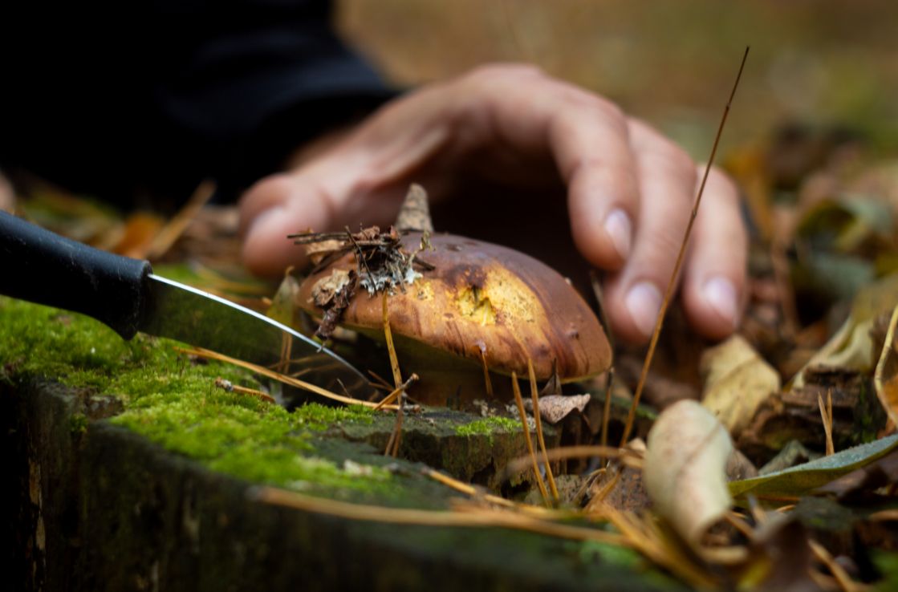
How long is the pine needle at (677, 265) at its longest point?
Answer:
103 millimeters
length the mushroom at (475, 318) please
Answer:
75 millimeters
Determine whether the curled dry leaf at (688, 469) or the pine needle at (677, 265) is closer to the camera.
Answer:
the curled dry leaf
What's the camera's distance to the silver knife blade at (243, 336)?
Answer:
270 millimeters
